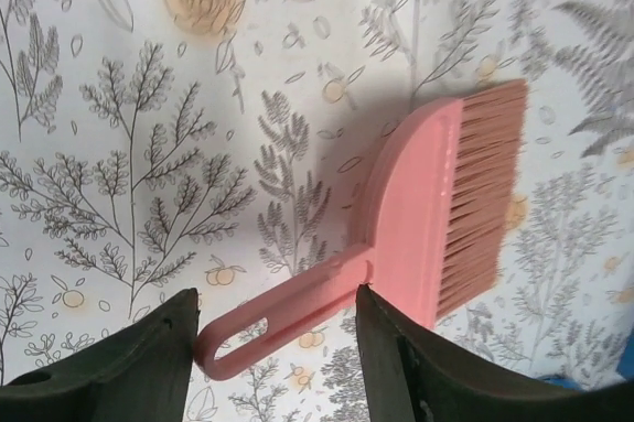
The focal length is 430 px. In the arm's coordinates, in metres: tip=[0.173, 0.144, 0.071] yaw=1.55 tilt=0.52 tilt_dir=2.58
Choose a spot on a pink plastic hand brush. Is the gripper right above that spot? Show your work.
Pink plastic hand brush: at (430, 211)
Where the gripper would land: (277, 298)
Gap right in the picture ≈ 0.087 m
Gap up in the picture ≈ 0.008 m
Picture right, in the arm's axes = (cos(yaw), sin(yaw)) = (cos(1.55), sin(1.55)) = (0.021, 1.000)
Picture up, in the arm's axes = (-sin(yaw), cos(yaw)) = (-1.000, 0.021)
Move = gap right * picture right + gap up * picture up = 0.087 * (0.021, 1.000) + 0.008 * (-1.000, 0.021) = (-0.006, 0.087) m
Goal = tip + move = (0.173, 0.144) + (-0.006, 0.087) = (0.167, 0.231) m
Distance to move = sqrt((-0.006)^2 + 0.087^2) = 0.087 m
Lined up (within 0.02 m)? 0.087 >= 0.02, so no
